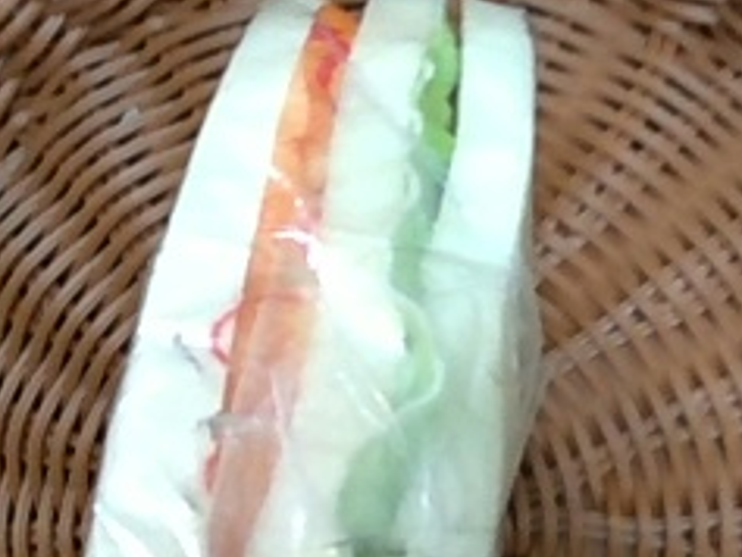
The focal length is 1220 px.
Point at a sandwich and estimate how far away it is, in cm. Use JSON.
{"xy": [333, 364], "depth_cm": 12.3}
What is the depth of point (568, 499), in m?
0.23
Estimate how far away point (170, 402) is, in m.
0.12
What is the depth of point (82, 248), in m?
0.23
